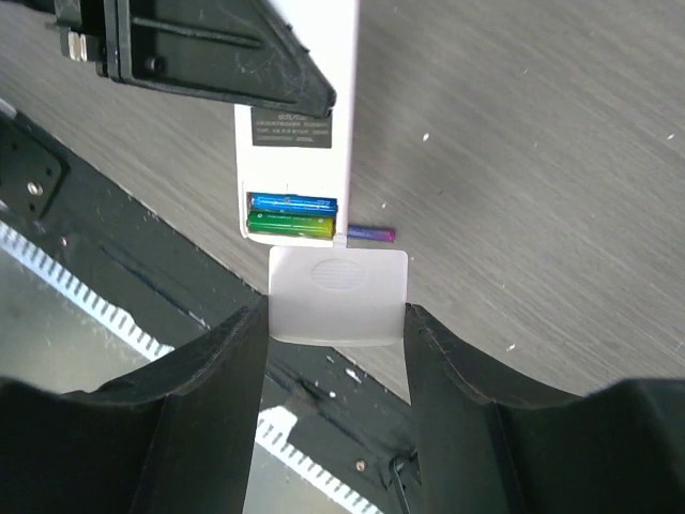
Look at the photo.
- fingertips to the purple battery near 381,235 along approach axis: 148 mm
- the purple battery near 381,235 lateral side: Right
